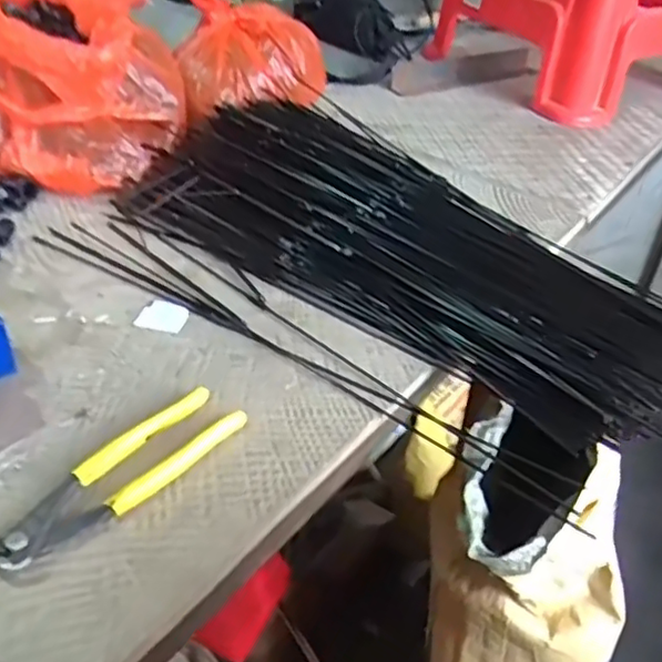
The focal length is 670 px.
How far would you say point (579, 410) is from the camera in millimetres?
466

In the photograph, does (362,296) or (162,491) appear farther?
(362,296)

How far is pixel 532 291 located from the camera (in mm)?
578

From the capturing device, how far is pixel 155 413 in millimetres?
475

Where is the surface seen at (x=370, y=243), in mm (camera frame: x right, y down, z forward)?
(38, -82, 630)

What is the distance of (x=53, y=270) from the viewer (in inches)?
24.86

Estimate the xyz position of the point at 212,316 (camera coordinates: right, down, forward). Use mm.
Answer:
(-99, -12, 575)

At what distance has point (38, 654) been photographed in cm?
33.7

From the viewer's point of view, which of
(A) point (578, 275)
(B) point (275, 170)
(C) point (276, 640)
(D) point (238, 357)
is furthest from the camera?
(C) point (276, 640)

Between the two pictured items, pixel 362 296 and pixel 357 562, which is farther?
pixel 357 562

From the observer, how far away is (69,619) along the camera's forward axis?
13.99 inches

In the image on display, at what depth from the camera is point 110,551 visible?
390 mm

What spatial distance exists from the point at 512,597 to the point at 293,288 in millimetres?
351

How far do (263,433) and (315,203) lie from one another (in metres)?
0.282

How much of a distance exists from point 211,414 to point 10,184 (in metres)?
0.404

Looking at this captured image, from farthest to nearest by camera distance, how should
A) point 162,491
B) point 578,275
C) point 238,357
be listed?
point 578,275 → point 238,357 → point 162,491

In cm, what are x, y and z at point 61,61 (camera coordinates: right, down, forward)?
(-26.1, -26.2, 68.1)

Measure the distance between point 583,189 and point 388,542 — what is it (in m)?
0.700

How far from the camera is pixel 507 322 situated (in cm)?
55.3

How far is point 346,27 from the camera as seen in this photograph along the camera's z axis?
4.309 ft

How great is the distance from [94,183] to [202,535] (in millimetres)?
466

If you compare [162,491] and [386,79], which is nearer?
[162,491]

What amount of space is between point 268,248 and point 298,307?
0.267 ft
